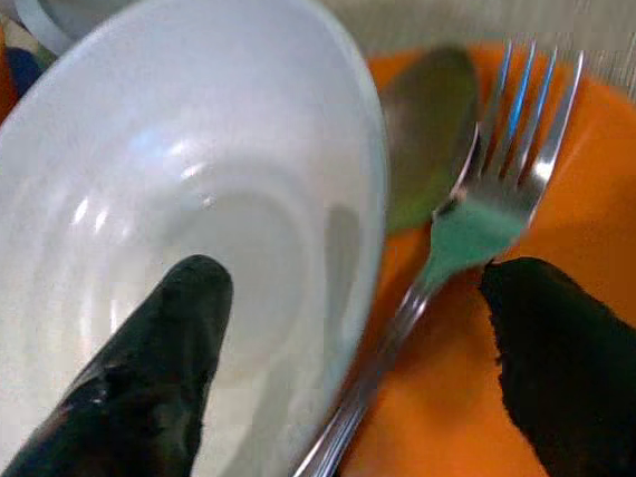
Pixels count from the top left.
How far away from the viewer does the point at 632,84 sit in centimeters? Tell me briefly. That's 13.1 cm.
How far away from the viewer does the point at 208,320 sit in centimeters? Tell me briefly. That's 8.6 cm.
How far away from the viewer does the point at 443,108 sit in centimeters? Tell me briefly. That's 14.5 cm.
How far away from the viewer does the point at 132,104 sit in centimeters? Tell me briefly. That's 17.2 cm.
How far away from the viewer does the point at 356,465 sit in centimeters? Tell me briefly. That's 12.3 cm.
